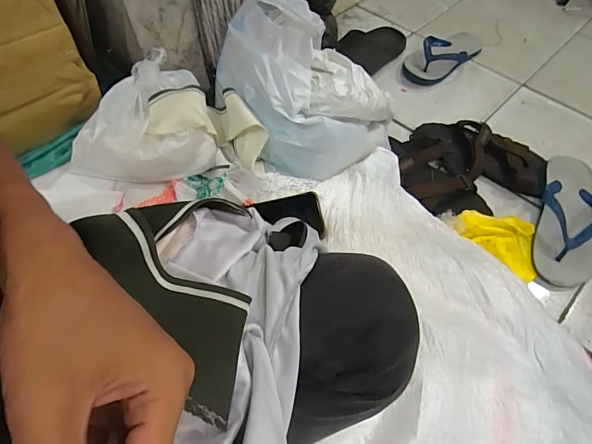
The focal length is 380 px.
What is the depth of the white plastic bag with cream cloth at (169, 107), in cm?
59.8
